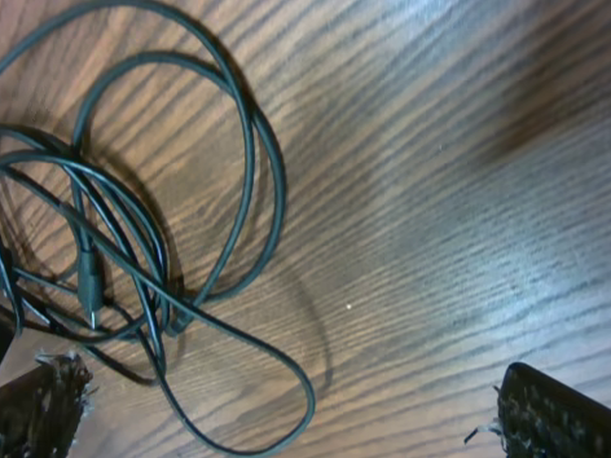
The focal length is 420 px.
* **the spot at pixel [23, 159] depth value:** 0.189m
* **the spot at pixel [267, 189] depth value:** 0.160m
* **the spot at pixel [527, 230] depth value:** 0.131m
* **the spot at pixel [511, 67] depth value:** 0.112m
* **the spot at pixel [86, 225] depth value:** 0.202m
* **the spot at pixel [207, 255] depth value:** 0.189m
